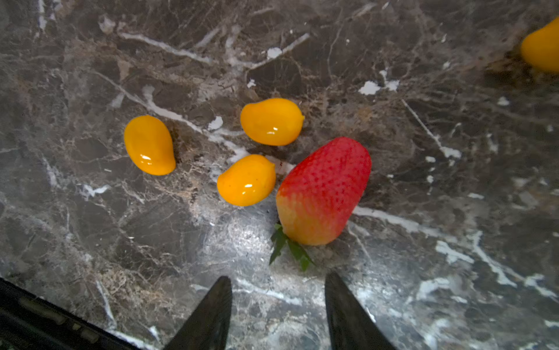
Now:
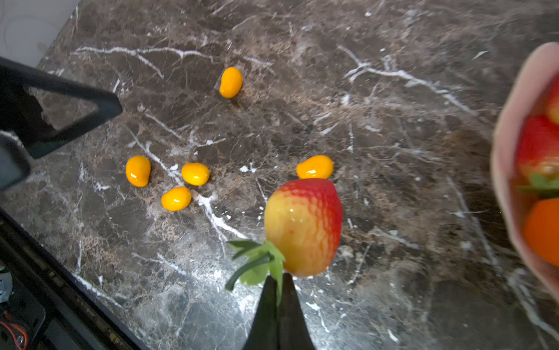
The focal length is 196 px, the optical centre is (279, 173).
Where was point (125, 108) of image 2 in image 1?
[77, 34]
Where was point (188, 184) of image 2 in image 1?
[257, 147]
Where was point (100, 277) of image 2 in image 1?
[151, 329]
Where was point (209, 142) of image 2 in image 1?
[272, 52]
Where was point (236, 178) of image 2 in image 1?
[356, 111]
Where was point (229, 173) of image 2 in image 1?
[338, 107]
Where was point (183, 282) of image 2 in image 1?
[301, 316]
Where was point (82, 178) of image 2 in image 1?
[56, 183]
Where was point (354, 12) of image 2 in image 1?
out of view
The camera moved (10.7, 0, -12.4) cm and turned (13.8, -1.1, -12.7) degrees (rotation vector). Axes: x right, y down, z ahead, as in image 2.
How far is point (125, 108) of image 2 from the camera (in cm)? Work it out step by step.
Same point in image 1: (77, 34)
Lens distortion: small, but non-square pixels can throw off triangulation
Estimated depth ≈ 31.2 cm
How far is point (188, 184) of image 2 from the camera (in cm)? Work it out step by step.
Same point in image 1: (257, 147)
Lens distortion: small
Corrected for the turn = (257, 147) rotated by (-13.8, 1.1, 12.7) degrees = (262, 190)
Disparity in x = 262 − 188 = 74 px
Pixels from centre = 262 − 279 = -17 px
Depth = (focal length × move right − pixels from centre × move ahead) ÷ disparity = (196 × 10.7 − (-17) × (-12.4)) ÷ 74 = (2097.2 − 210.8) ÷ 74 = 1886.4 ÷ 74 = 25.5 cm
